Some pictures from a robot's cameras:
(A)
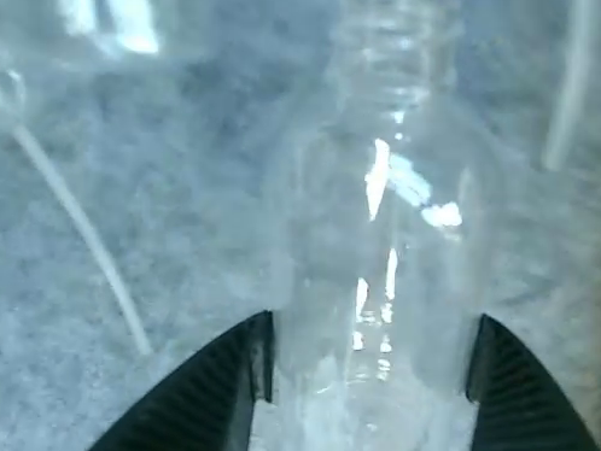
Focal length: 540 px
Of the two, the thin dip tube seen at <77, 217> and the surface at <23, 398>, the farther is the surface at <23, 398>.
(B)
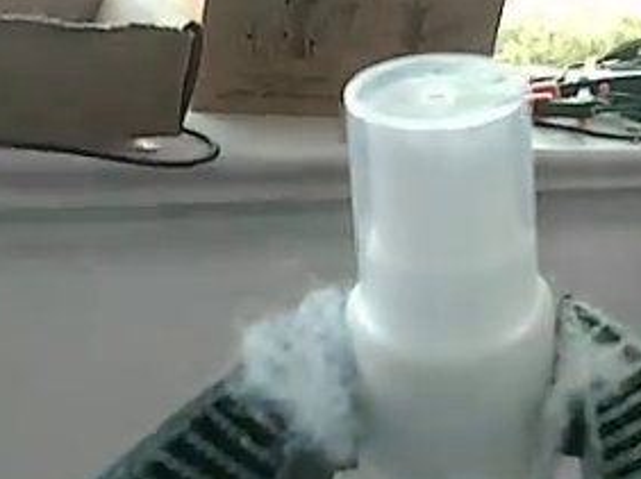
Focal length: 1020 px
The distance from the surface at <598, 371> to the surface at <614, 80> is 68.2cm.
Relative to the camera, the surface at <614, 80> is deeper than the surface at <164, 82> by 25.9cm.
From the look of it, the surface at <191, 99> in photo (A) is 13.2cm from the camera.
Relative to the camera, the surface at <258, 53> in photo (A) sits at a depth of 12.6cm.
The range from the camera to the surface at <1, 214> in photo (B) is 47.3cm.
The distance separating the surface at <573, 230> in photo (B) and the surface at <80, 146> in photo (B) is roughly 33.3cm.
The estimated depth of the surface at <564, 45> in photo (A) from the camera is 11.9cm.
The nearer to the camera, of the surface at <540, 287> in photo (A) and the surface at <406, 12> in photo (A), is the surface at <406, 12> in photo (A).
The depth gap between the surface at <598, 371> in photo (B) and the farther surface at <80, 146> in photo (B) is 37.3cm.
